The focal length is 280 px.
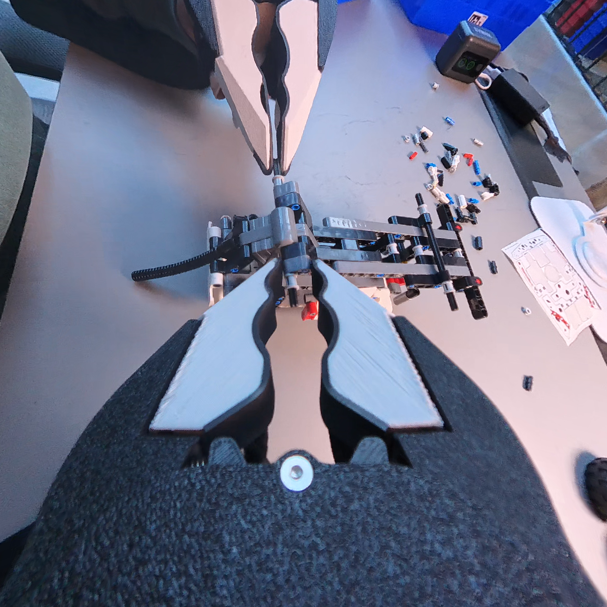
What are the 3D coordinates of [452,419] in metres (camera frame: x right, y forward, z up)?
(0.034, 0.067, -0.026)

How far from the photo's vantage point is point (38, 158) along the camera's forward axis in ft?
0.679

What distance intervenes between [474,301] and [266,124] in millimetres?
190

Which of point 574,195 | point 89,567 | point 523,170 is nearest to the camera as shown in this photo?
point 89,567

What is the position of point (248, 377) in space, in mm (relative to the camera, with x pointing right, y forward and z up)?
(-14, 75, -19)

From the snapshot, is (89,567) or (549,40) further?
(549,40)

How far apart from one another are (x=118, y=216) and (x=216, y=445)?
0.700 feet

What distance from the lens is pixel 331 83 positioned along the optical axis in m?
0.354

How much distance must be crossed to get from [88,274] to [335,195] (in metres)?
0.227

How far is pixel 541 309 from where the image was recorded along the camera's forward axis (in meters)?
0.348

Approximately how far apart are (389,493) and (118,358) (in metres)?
0.186

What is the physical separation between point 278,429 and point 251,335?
0.137 m

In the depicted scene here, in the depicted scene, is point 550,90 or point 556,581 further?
point 550,90

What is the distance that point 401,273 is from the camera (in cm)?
19.1

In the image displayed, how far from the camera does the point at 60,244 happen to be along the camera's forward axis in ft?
0.620

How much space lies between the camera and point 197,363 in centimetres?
7.9

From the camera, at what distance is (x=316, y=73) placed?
167mm

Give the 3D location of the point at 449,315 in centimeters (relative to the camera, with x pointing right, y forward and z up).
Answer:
(14.9, 29.2, -1.1)

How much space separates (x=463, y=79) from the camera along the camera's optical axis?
476mm

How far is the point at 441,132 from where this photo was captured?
15.93 inches

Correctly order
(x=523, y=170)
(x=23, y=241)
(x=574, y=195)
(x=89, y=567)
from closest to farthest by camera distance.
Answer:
(x=89, y=567), (x=23, y=241), (x=523, y=170), (x=574, y=195)

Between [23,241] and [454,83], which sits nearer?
[23,241]

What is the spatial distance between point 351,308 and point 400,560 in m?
0.067
